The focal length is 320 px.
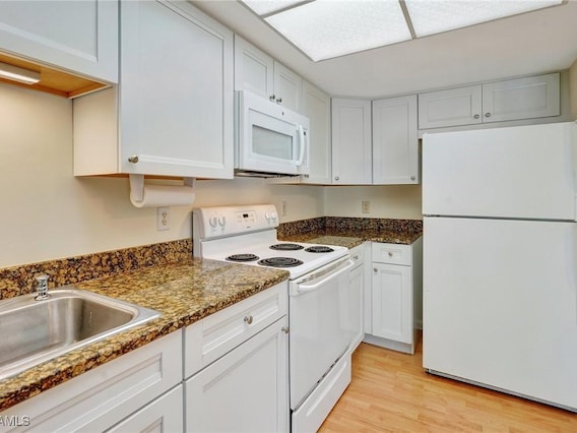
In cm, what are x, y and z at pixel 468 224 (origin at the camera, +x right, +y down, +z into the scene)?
(110, 5, 199)

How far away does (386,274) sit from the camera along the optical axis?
8.24 feet

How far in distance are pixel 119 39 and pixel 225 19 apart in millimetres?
590

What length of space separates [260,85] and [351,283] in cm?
143

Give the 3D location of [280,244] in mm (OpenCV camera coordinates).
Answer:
(-52, 189, 2179)

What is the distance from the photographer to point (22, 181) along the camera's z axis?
3.63 ft

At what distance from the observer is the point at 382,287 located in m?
2.53

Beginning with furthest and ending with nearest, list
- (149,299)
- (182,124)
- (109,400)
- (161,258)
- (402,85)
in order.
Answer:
(402,85), (161,258), (182,124), (149,299), (109,400)

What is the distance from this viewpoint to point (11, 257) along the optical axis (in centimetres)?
108

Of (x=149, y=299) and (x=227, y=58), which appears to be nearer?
(x=149, y=299)

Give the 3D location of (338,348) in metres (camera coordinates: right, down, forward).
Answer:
(0.30, 0.78, 1.91)

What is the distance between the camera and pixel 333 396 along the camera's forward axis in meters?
1.86

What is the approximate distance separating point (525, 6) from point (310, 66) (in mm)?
1107

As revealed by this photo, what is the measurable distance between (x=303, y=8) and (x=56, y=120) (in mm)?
1099

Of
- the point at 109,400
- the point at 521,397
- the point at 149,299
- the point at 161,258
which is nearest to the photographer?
the point at 109,400

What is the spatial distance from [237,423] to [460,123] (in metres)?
2.46

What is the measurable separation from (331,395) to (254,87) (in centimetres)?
177

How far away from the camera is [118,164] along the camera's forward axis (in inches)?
43.3

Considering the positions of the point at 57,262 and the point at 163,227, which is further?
the point at 163,227

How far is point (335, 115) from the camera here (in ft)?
8.99

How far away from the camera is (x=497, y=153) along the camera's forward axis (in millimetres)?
1885

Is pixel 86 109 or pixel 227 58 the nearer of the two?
pixel 86 109

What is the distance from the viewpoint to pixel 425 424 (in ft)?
5.74
